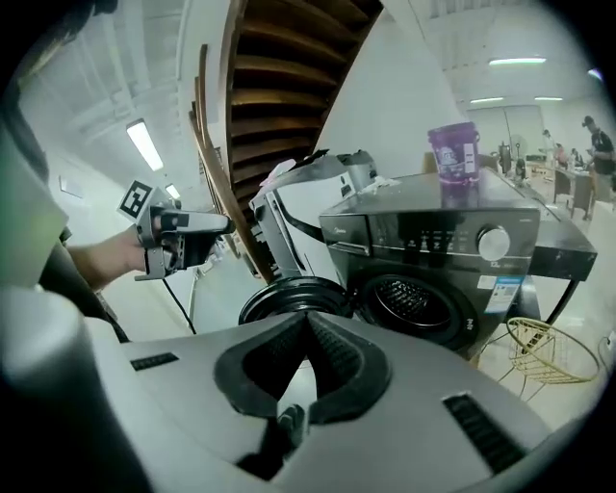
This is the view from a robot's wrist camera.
**Question:** Is the gap between the camera and the washing machine located at <433, 261> smaller than 20 inches? Answer yes or no.
**Answer:** yes

**Question:** Straight-line distance, the washing machine located at <433, 261> to the spot at pixel <319, 243>? Use a full sentence.
**Answer:** In the real scene, the washing machine located at <433, 261> and the spot at pixel <319, 243> are separated by 22.7 inches, point to point.

**Question:** Answer this for the image: the spot at pixel <320, 118> closer to the camera than the spot at pixel <399, 126>? Answer yes or no.
**Answer:** no

**Question:** Distance from camera to the spot at pixel <283, 252>: does it exceed 80 inches? Answer yes or no.
**Answer:** no

**Question:** how far away is the spot at pixel <319, 243> from the camera in this shot
Use a full sentence.
**Answer:** The estimated depth of the spot at pixel <319, 243> from the camera is 31.2 inches.

